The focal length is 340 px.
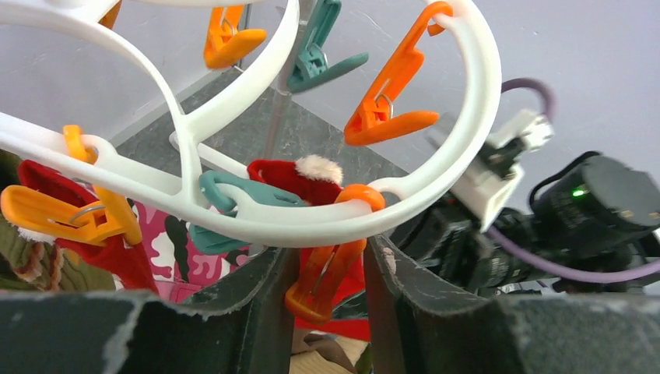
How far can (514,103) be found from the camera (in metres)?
0.634

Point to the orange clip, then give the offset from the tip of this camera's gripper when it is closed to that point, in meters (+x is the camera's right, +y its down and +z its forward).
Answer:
(323, 276), offset (-0.002, 0.011, -0.035)

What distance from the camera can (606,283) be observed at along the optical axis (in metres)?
0.252

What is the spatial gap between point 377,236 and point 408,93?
64.6cm

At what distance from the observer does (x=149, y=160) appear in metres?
0.597

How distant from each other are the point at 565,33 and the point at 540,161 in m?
0.255

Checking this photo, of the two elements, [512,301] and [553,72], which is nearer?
[512,301]

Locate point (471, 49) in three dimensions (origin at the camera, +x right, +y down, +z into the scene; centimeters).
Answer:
(4.7, -4.8, 11.6)

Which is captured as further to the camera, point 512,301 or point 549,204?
point 549,204

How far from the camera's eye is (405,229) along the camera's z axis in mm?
264

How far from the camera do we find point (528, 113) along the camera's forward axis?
203 millimetres

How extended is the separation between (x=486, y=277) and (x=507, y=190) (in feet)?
0.219

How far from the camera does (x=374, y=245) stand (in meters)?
0.113

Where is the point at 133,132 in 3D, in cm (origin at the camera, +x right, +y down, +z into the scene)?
(-37.4, -10.2, 61.9)

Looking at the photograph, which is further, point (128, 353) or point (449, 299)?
point (449, 299)

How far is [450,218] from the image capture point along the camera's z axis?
22.9cm

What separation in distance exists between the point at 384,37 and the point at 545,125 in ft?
1.733

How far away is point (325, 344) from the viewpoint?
1.527 feet
